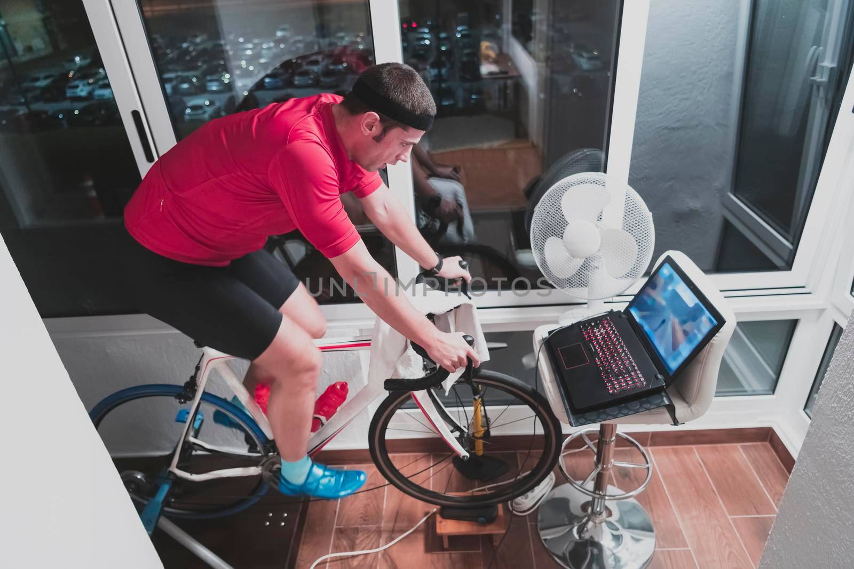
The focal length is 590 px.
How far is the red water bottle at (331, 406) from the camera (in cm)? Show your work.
Endpoints: (348, 385), (311, 429)
Actual size ≈ 18.8 cm
Size in the image = √((348 − 311)² + (429 − 385)²) = 57 px
Distance from the camera = focal length × actual size / size in the image = 590 × 18.8 / 57 = 194.6 cm
